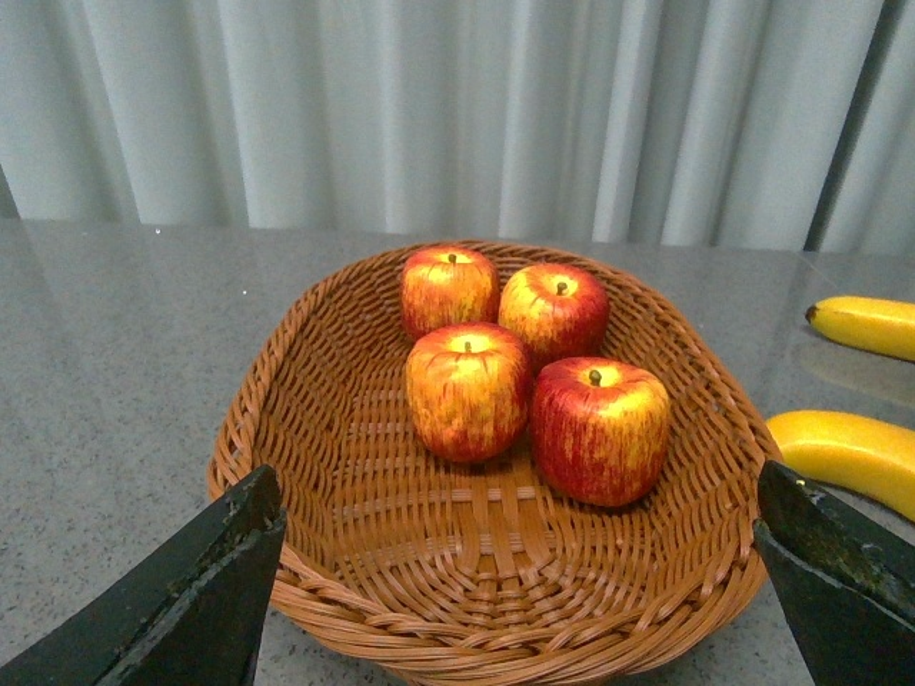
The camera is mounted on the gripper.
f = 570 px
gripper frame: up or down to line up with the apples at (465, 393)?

down

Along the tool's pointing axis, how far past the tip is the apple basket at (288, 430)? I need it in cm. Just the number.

14.0

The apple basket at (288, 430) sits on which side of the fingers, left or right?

left

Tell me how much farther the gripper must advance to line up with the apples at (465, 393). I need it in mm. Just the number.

149

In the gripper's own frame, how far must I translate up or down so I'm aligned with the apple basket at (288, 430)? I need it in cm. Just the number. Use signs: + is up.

-10.0

